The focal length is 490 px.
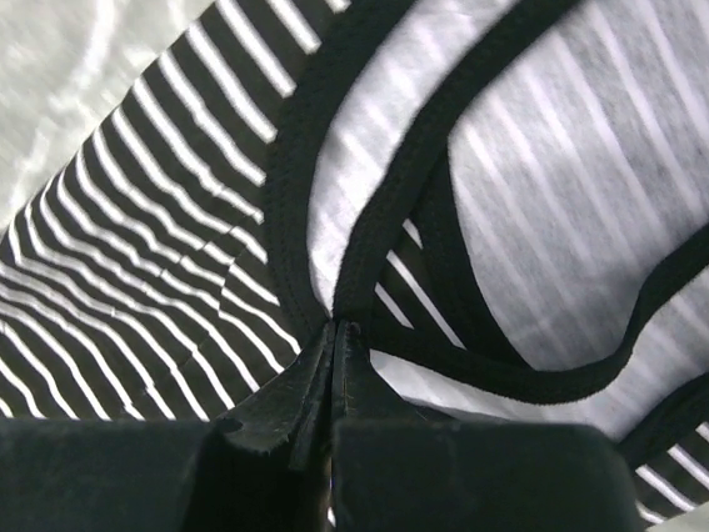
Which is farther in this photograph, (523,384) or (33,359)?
(33,359)

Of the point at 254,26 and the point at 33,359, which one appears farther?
the point at 33,359

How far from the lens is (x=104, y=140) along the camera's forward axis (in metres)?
0.143

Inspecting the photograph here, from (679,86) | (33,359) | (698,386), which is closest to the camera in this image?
(679,86)

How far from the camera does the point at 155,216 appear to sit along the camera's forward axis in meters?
0.150

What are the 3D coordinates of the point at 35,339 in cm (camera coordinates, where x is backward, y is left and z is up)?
(-17.9, 11.8, -2.7)

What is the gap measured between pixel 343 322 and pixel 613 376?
0.273 feet

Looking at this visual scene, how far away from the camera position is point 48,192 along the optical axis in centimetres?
15.1

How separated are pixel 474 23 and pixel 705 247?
8.6 cm

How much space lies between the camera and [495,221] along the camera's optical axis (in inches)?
5.39

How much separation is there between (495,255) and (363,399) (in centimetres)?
7.1

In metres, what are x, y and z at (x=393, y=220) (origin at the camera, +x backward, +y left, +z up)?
(-0.140, -0.011, 0.013)

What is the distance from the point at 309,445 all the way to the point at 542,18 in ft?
0.384

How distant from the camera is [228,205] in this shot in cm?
14.7

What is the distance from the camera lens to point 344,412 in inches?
3.14

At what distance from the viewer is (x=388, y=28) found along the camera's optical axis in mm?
123

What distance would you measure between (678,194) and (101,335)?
0.613 ft

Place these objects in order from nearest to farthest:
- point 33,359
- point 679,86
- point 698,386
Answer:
point 679,86
point 698,386
point 33,359

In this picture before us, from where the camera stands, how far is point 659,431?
0.493 feet

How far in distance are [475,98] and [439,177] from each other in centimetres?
2.2

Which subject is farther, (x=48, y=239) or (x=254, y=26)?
(x=48, y=239)

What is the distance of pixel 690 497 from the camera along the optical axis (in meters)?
0.154

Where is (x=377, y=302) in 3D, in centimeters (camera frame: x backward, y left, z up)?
(-15.2, -0.7, -1.1)
